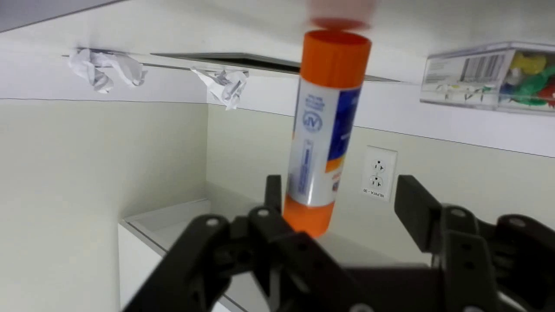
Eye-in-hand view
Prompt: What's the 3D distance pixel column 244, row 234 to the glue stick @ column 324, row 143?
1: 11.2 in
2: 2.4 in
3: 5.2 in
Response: 2

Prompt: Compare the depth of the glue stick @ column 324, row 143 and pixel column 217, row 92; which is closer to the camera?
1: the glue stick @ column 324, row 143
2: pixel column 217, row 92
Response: 1

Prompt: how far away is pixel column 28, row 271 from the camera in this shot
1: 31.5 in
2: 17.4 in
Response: 1

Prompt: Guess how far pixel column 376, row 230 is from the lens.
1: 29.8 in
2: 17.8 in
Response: 1

